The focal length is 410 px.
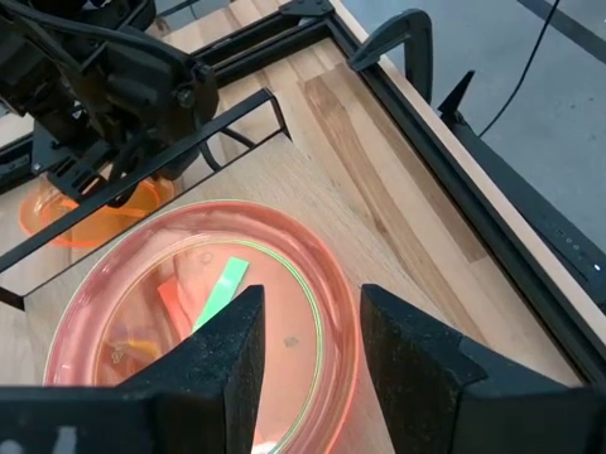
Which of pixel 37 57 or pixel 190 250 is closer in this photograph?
pixel 190 250

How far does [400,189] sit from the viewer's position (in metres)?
0.394

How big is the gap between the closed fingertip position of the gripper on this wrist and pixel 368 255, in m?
0.104

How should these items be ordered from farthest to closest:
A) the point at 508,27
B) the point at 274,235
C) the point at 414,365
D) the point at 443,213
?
1. the point at 508,27
2. the point at 443,213
3. the point at 274,235
4. the point at 414,365

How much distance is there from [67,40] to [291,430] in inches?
11.18

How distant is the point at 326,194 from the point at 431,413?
0.564 ft

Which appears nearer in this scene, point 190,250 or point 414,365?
point 414,365

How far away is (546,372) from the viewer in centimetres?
29.6

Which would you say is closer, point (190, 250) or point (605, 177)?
point (190, 250)

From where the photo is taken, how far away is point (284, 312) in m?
0.199

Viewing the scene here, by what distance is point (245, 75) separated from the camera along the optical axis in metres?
0.533

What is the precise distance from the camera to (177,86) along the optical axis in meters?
0.281

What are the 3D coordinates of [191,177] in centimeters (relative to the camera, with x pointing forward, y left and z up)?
(46.7, 12.9, 5.8)

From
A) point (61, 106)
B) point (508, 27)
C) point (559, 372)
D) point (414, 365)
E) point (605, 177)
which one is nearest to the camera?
point (414, 365)

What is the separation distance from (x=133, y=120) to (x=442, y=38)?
1.635 m

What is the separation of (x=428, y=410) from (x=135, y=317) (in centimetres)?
18.2

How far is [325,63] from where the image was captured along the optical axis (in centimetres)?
50.8

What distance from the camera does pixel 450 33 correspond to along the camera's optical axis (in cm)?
167.1

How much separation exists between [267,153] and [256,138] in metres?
0.226

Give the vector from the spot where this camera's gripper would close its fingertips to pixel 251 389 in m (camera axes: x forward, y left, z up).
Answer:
(-0.029, 0.014, -0.013)

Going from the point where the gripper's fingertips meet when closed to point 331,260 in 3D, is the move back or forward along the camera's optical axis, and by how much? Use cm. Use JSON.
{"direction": "forward", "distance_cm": 8.3}

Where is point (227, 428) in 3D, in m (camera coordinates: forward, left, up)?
(0.060, 0.011, -0.030)

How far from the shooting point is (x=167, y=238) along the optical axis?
0.227 meters

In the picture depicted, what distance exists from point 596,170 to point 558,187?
122mm

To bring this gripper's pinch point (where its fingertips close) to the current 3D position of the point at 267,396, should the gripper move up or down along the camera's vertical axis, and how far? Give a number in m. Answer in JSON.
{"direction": "down", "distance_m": 0.057}

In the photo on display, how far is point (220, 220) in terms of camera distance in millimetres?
224

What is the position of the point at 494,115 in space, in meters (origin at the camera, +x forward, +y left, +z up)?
(1.424, -0.645, 0.379)
